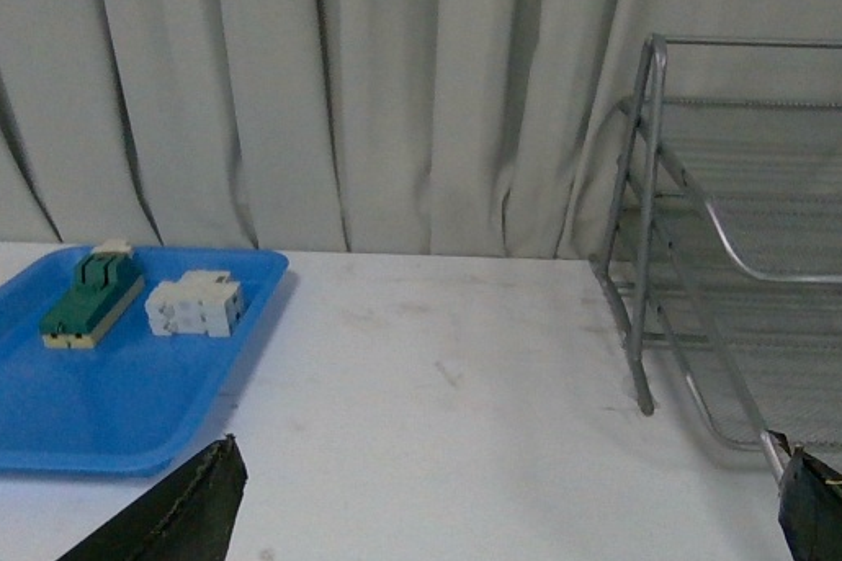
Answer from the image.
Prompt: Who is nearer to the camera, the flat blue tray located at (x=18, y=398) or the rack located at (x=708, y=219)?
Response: the rack

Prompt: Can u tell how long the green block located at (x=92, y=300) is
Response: 12.2cm

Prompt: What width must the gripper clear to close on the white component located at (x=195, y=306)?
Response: 8.3cm

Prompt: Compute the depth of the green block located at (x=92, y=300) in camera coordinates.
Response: 59.2cm

